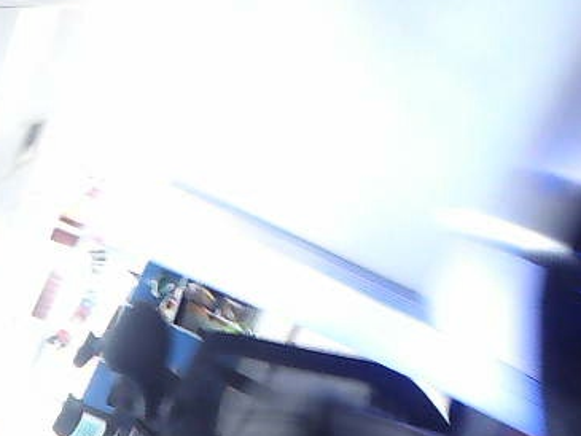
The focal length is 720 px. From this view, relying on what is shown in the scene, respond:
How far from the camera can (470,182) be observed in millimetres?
598

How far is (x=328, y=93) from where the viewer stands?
0.571 meters

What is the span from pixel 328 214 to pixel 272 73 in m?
0.122

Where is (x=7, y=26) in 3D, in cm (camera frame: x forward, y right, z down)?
(418.0, -167.2, -113.6)

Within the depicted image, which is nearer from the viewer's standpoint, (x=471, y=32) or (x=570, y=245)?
(x=570, y=245)

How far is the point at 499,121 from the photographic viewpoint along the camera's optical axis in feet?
1.923

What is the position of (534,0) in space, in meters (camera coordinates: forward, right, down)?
(0.565, 0.179, -0.160)

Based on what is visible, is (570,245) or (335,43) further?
(335,43)

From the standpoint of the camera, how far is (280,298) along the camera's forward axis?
607mm

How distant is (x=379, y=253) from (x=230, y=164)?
0.146 m

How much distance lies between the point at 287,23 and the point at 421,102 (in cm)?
12.2

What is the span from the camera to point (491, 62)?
22.65 inches

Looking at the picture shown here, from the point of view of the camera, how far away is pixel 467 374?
2.031 feet

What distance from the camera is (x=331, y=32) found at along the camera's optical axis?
0.558 metres

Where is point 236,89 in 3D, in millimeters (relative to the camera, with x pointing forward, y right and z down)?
(559, -42, -99)

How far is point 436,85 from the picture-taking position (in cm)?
57.8

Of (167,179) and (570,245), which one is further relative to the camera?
(167,179)

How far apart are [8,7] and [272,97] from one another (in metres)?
4.040

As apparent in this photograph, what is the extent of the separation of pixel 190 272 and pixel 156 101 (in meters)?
0.149

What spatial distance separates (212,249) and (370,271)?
13.4 centimetres

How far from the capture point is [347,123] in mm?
579
